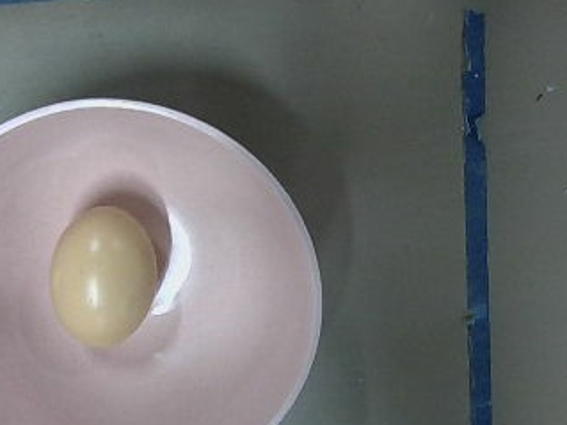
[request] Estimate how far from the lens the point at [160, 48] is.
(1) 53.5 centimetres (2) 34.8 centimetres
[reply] 2
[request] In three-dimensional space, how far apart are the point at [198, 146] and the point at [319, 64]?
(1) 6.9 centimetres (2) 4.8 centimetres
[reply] 1
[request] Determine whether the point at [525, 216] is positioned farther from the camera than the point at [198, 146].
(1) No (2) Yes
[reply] 2
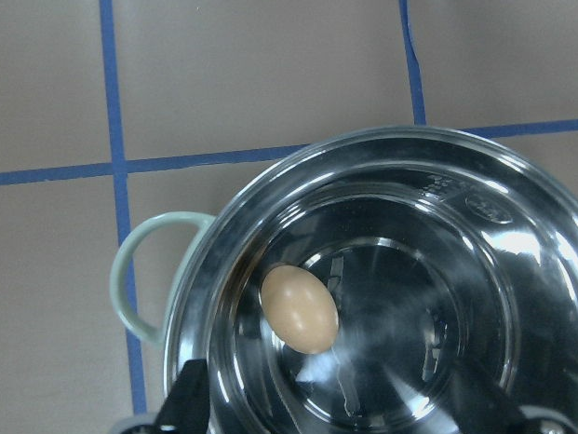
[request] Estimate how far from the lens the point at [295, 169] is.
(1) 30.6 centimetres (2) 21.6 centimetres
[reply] 2
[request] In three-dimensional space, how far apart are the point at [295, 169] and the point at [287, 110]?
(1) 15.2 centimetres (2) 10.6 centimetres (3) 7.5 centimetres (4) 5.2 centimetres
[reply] 1
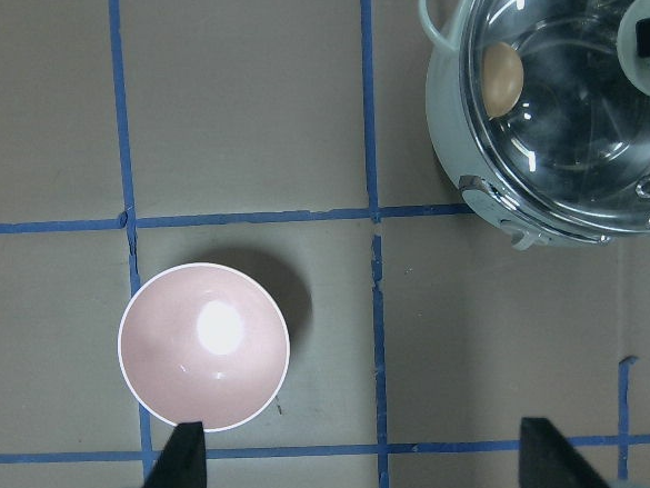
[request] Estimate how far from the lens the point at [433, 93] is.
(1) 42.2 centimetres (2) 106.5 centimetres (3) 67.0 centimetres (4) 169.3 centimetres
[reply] 1
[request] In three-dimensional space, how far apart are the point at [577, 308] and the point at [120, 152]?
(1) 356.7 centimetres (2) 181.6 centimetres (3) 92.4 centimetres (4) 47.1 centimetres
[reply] 4
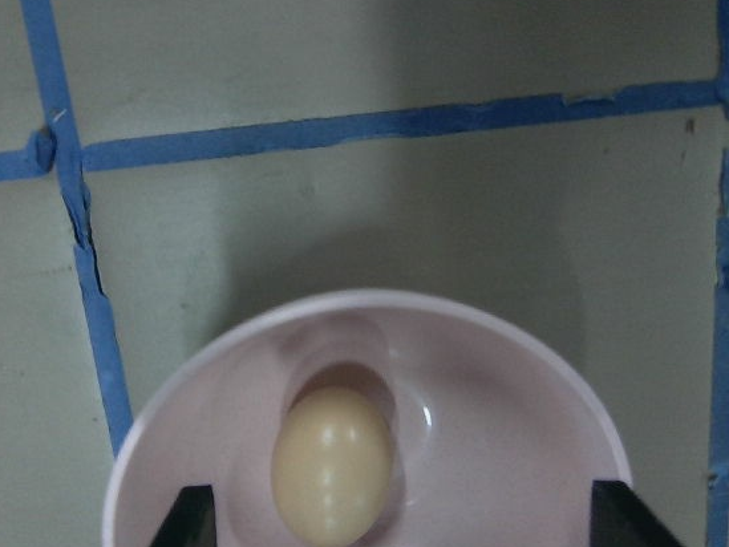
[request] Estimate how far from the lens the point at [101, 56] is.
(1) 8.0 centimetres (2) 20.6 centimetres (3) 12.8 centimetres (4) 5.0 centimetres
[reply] 2
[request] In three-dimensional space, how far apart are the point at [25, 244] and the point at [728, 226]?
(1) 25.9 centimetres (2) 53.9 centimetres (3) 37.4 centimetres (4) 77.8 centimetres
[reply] 1
